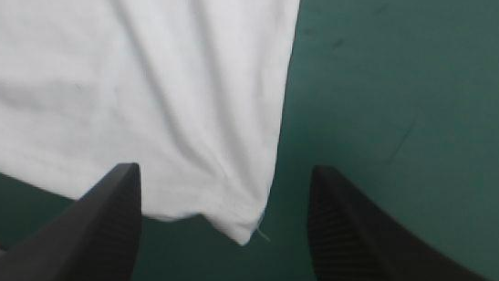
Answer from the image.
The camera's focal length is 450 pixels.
The lateral offset of the T-shirt seen at x=112, y=17 from the gripper fingertips is 3 in left.
The fingertips would draw level with the T-shirt seen at x=112, y=17 after a forward move of 7 in.
